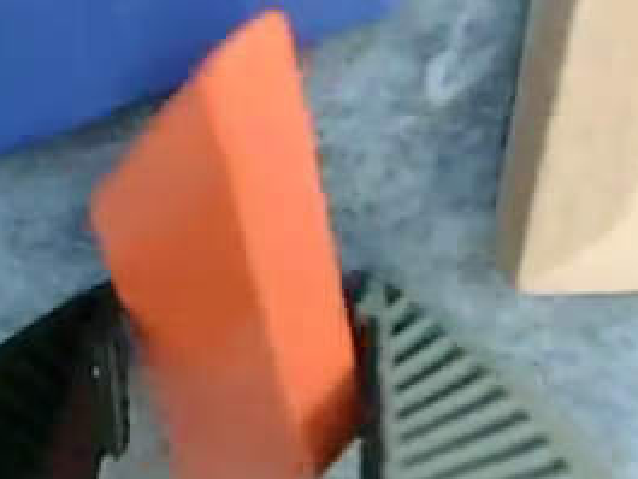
The spot at <501, 292> appears at a camera distance of 11.8cm.
The distance from the camera to the spot at <504, 439> comes out to 9.9cm.
The picture puts the spot at <591, 347> at a depth of 12.5cm.
Relative to the spot at <294, 15>, the spot at <588, 261> is further back by 2.1cm.
From the look of it, the spot at <388, 61> is 9.8cm from the camera.
The spot at <586, 73> appears at a camera distance of 9.1cm.
